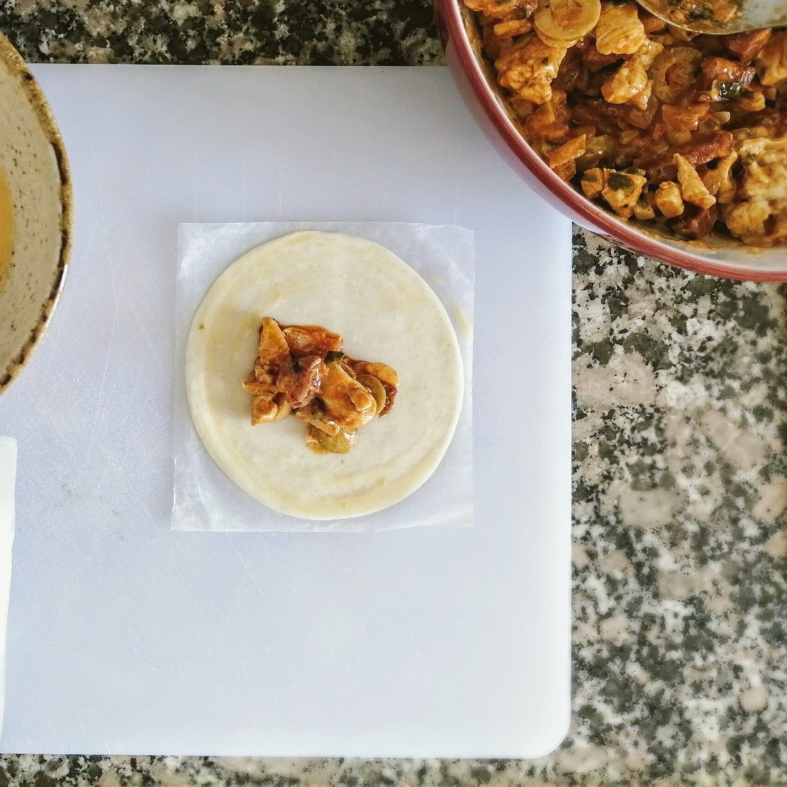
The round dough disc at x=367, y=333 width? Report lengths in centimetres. It measures about 11.9 centimetres.
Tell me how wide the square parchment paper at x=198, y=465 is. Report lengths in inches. Approximately 6.1 inches.
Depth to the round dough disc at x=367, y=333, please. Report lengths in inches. 22.8 inches from the camera.
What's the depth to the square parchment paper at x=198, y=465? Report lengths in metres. It's about 0.579 metres away.
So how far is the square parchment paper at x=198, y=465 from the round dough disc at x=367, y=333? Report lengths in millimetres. Straight line: 93 millimetres.
